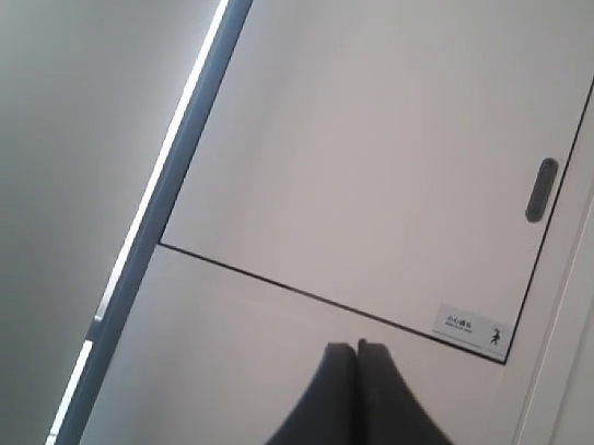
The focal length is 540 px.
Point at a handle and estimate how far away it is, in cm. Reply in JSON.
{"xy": [548, 168], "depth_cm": 99.1}
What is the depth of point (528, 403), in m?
0.96
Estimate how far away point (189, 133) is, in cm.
104.3
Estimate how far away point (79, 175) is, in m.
0.92
